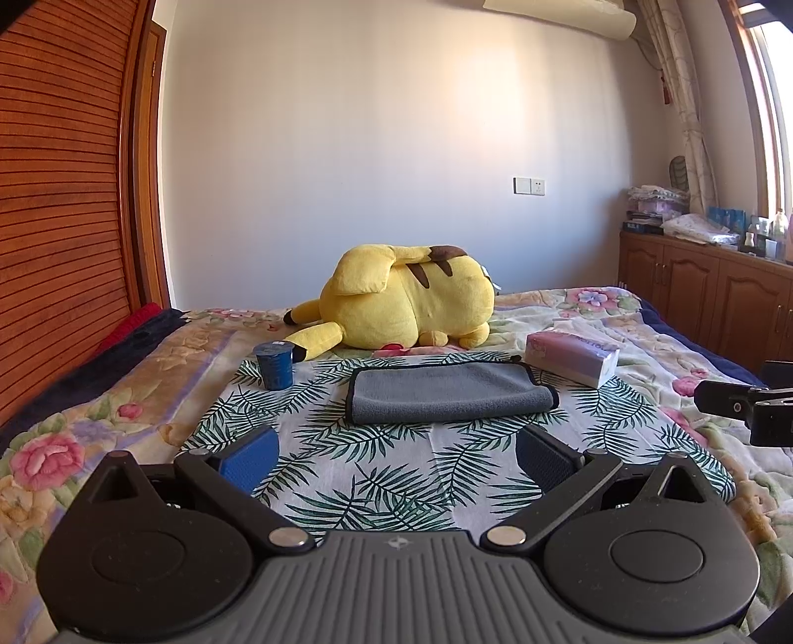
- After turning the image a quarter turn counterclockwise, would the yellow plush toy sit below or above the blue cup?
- Above.
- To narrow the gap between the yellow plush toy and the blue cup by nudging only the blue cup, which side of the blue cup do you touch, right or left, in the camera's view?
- Left.
